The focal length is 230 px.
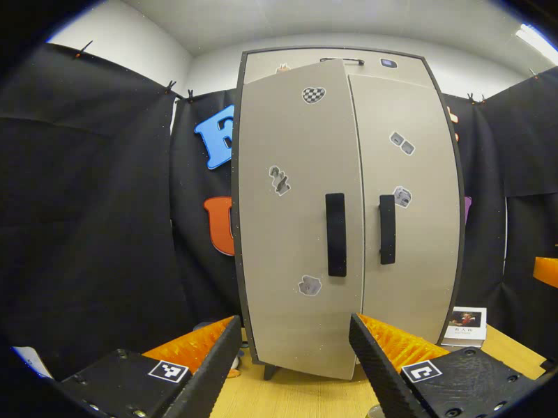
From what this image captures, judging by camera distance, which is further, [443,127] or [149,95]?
[149,95]

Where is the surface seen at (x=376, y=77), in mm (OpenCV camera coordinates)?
(193, -314, 353)

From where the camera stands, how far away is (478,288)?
2.413ft

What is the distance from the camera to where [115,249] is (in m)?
0.672

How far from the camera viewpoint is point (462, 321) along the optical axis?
0.483 metres

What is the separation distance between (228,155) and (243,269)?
74.8 centimetres

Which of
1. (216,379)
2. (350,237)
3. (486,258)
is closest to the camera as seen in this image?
(216,379)

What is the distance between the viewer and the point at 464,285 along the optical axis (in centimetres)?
76.2

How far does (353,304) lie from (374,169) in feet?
0.883

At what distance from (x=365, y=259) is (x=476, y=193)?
37.69 inches

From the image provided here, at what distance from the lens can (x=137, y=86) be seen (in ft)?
2.325

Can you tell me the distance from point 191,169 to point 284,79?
2.556 ft

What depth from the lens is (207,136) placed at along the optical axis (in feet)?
3.413

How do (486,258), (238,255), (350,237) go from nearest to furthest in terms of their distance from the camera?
1. (350,237)
2. (238,255)
3. (486,258)

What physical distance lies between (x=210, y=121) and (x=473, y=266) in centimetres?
158.3

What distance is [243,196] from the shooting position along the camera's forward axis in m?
0.448

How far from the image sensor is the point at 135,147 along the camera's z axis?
781mm

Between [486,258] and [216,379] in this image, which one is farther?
[486,258]

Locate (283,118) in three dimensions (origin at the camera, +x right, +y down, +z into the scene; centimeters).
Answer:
(0.6, -20.2, 40.2)

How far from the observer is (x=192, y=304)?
1.028m

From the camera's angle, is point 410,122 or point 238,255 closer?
point 410,122

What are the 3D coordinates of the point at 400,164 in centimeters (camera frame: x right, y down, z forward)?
(21.5, -9.3, 34.9)

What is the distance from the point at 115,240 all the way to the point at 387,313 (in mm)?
906
